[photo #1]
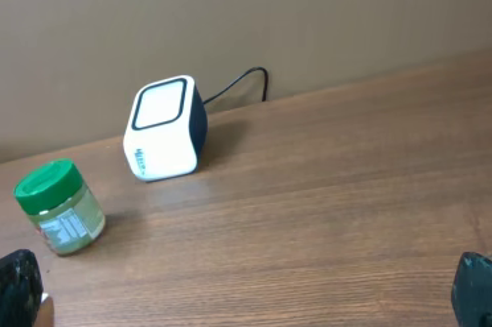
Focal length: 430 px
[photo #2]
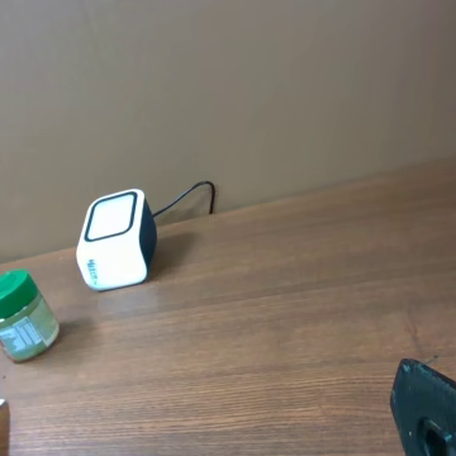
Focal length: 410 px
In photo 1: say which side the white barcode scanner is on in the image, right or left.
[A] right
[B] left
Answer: B
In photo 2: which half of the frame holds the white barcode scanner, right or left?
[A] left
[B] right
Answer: A
